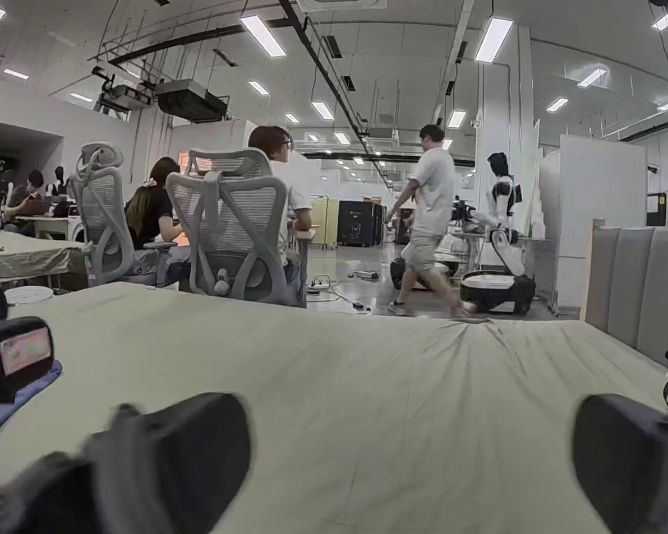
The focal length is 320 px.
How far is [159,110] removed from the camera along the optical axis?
639.2 cm

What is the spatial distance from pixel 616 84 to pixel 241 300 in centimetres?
821.2

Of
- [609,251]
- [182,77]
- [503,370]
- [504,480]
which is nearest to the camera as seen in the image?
[504,480]

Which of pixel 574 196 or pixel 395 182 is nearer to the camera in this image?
pixel 574 196

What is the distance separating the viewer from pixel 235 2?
3972 mm

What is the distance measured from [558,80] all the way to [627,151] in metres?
4.484

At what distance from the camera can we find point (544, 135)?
559.1 centimetres

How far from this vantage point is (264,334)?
0.851 metres

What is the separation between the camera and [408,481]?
0.335m

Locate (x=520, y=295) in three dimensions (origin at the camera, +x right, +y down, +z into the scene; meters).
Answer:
(1.613, 0.271, 2.449)

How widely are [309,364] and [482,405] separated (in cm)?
36.7

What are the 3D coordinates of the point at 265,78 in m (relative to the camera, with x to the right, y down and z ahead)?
(-1.908, -4.461, 6.872)

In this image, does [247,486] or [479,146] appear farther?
[479,146]

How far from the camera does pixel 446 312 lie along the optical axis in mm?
2705

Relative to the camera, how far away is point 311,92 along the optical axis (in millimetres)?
7048

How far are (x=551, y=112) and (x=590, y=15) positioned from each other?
8.610ft

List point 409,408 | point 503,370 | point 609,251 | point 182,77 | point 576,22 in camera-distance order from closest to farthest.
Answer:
1. point 409,408
2. point 503,370
3. point 609,251
4. point 576,22
5. point 182,77

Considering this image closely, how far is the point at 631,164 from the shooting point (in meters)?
1.959

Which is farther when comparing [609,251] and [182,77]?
[182,77]

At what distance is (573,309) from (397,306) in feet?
5.643

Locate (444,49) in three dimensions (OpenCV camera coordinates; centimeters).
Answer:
(207.2, -457.0, 534.3)

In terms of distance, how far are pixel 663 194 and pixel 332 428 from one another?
470.8 centimetres

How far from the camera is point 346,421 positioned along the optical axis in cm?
47.5
